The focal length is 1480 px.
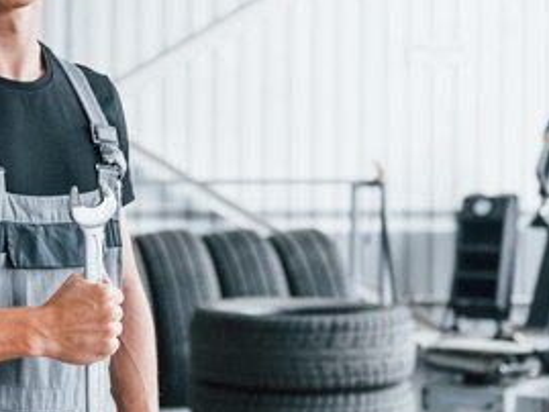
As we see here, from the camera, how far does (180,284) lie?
589 centimetres

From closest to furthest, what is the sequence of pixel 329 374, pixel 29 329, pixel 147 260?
pixel 29 329
pixel 329 374
pixel 147 260

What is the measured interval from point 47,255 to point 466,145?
17.7ft

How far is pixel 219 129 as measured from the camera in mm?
6658

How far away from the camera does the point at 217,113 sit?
262 inches

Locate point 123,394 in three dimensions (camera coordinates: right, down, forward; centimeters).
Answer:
(-19, 24, 189)

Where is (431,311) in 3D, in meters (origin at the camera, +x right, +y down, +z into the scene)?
(0.73, 0.49, 6.96)

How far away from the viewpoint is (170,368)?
5.78 m

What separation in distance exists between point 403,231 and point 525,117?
821mm

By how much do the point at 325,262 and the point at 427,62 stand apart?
4.10ft

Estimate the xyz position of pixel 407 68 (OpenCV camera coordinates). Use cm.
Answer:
(62, -64, 688)

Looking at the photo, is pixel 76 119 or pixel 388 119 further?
pixel 388 119

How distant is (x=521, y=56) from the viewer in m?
7.06

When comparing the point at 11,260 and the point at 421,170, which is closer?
the point at 11,260

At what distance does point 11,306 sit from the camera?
64.9 inches

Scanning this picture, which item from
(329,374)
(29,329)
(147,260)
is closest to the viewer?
(29,329)

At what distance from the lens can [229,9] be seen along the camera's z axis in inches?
263

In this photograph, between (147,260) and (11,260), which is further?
(147,260)

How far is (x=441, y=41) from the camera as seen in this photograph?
6917 mm

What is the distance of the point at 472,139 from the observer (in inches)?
274

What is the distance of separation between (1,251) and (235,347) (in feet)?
8.65

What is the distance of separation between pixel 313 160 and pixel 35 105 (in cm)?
508

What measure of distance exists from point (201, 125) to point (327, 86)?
2.03ft
